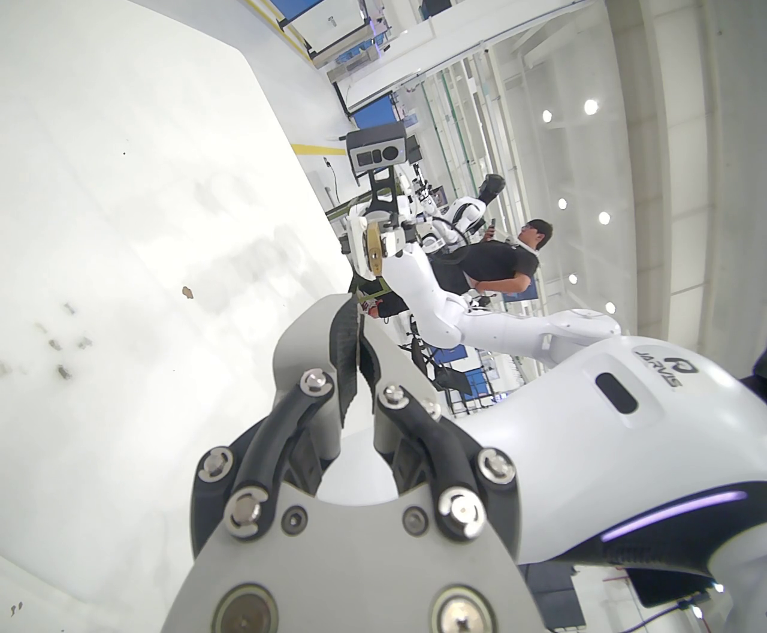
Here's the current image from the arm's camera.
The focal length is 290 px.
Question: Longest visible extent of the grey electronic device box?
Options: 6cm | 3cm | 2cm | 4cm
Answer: 6cm

